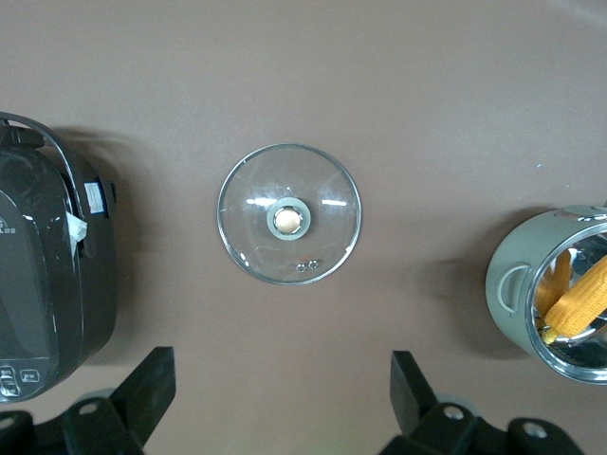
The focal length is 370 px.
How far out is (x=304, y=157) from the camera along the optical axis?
60.7cm

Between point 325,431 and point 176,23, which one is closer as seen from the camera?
point 176,23

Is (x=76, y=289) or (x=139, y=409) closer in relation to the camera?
(x=139, y=409)

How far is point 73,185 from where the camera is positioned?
48.2cm

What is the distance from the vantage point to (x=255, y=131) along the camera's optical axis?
601mm

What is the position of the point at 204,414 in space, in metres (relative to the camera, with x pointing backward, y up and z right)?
(-0.678, -0.340, -0.190)

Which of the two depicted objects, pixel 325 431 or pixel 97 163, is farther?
pixel 325 431

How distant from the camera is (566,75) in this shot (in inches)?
23.11

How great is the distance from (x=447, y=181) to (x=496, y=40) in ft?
0.77

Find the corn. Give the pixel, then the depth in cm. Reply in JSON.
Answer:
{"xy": [580, 299], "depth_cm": 54.1}

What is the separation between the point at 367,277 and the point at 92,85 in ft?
1.81

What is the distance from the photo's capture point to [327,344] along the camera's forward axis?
2.154 feet

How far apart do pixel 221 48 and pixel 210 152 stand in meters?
0.16

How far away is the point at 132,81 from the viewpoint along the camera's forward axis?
23.15 inches

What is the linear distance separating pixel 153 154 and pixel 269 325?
1.159 feet

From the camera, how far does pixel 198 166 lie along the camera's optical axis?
60.9 centimetres

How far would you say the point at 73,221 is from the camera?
47.6 cm

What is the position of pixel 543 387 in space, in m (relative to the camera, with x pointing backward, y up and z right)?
(-0.668, -0.286, 0.435)
